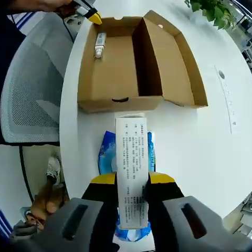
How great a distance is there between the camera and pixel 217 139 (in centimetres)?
26.8

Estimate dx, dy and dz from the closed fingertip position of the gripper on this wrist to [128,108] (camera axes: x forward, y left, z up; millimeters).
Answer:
(114, 12, 92)

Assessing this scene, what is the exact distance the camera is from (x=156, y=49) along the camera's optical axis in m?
0.199

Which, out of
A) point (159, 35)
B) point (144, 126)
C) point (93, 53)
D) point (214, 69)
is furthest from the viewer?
point (214, 69)

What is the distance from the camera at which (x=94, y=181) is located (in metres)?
0.087

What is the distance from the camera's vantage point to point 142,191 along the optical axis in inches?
3.33

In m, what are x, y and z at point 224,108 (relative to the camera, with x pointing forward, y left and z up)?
(0.283, -0.360, 0.064)

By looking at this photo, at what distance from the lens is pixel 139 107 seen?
243mm

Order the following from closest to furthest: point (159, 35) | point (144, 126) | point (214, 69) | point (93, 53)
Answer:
1. point (144, 126)
2. point (159, 35)
3. point (93, 53)
4. point (214, 69)

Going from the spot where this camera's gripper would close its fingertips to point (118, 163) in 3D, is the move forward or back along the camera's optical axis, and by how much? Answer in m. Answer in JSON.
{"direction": "back", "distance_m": 0.037}

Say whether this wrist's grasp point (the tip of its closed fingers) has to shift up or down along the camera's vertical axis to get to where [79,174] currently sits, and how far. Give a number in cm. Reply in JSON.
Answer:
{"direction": "down", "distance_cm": 6.9}

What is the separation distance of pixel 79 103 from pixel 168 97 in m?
0.164

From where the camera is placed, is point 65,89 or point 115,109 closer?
point 115,109

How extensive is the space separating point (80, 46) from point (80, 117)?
26.0 centimetres

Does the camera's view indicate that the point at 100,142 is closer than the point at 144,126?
No

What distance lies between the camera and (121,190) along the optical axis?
8.5 centimetres

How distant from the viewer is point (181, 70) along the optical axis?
0.827 ft

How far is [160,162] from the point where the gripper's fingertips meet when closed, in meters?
0.150

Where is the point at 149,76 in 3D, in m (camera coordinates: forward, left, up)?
(0.248, -0.056, 0.123)

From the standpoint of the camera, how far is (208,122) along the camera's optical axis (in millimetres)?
273

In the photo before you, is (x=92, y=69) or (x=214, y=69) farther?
(x=214, y=69)

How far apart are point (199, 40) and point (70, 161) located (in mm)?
713

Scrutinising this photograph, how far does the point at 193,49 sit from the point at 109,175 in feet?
1.652

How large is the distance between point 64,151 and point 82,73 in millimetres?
194

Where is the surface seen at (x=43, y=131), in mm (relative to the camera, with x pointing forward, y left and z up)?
(222, 209, -15)

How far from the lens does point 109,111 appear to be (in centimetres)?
26.4

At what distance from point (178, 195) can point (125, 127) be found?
70 millimetres
